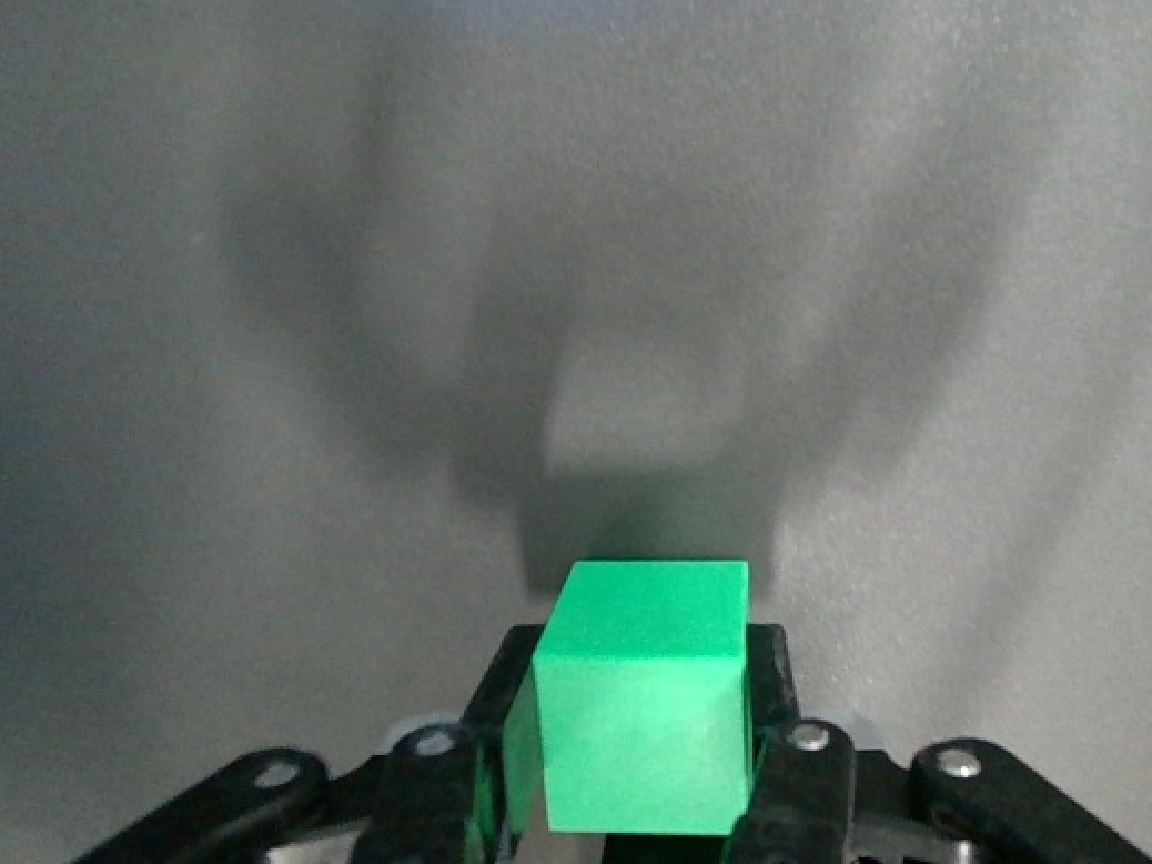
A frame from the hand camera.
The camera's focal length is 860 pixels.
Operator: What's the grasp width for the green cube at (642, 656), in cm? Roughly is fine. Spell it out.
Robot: three centimetres
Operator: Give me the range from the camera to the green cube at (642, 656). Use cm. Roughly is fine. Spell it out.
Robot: fourteen centimetres
